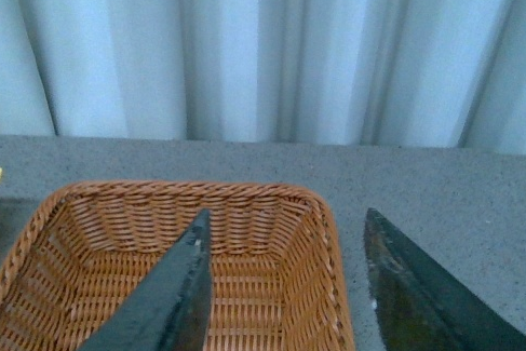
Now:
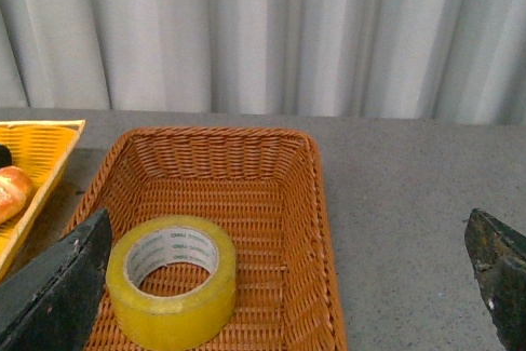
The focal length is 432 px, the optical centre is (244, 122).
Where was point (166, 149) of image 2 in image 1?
[117, 213]
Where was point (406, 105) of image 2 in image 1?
[439, 129]
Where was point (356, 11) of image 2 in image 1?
[379, 10]
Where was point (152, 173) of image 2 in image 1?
[97, 246]
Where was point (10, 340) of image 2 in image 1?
on the gripper
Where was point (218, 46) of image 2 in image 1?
[194, 56]
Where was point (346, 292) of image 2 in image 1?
out of view
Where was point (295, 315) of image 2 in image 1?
out of view
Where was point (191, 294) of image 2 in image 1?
out of view
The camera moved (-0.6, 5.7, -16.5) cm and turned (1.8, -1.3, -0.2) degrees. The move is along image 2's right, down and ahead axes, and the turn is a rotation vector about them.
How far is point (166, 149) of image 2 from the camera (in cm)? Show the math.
Match in image 1: (117, 213)
Lens distortion: small
With the camera's turn undone = (117, 213) rotated by (-1.8, 1.3, 0.2) degrees = (126, 226)
Disparity in y = 226 − 149 = 77 px
Pixels from centre = 226 − 122 = 104 px
Depth = (focal length × move down − pixels from centre × move ahead) / disparity = (432 × 5.7 − 104 × (-16.5)) / 77 = (2462.4 − (-1716)) / 77 = 4178.4 / 77 = 54.3 cm
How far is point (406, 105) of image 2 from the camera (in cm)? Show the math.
Match in image 1: (439, 129)
Lens distortion: small
With the camera's turn undone = (439, 129) rotated by (-1.8, 1.3, 0.2) degrees = (451, 143)
Disparity in x = 451 − 406 = 45 px
Pixels from centre = 451 − 244 = 207 px
Depth = (focal length × move right − pixels from centre × move ahead) / disparity = (432 × (-0.6) − 207 × (-16.5)) / 45 = (-259.2 − (-3415.5)) / 45 = 3156.3 / 45 = 70.1 cm
